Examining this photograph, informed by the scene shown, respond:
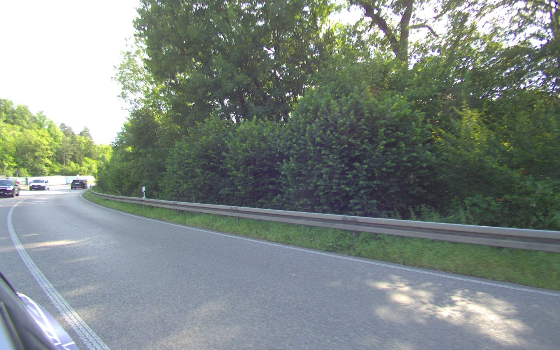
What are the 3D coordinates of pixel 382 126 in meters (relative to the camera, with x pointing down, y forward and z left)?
(-1.29, 8.15, -2.99)

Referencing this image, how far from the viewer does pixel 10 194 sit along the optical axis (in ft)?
88.5

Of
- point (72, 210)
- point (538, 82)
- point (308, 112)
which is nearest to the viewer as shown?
point (538, 82)

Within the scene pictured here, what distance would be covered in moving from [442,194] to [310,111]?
15.6ft

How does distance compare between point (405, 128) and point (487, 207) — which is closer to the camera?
point (487, 207)

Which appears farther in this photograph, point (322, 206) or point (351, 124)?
point (322, 206)

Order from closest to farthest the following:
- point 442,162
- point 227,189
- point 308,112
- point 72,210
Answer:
point 442,162, point 308,112, point 227,189, point 72,210

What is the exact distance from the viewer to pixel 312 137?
8774mm

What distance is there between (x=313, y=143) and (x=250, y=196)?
356 cm

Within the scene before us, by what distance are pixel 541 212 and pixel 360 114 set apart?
473 cm

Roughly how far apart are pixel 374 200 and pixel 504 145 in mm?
3422

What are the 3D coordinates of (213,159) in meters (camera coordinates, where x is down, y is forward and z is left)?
(-0.67, 13.95, 3.00)

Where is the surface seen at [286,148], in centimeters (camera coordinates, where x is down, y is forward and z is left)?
(-85, 1015, -37)

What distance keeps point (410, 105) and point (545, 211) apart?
4148 mm

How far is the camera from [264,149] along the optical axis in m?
10.8

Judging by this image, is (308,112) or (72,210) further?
(72,210)

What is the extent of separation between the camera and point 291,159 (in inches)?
351

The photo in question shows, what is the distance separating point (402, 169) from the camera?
8.19m

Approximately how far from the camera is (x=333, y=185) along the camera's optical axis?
328 inches

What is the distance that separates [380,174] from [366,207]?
100 centimetres

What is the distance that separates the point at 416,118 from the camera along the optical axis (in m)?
8.63

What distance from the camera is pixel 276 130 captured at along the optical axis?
440 inches

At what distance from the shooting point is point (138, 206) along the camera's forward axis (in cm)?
1656
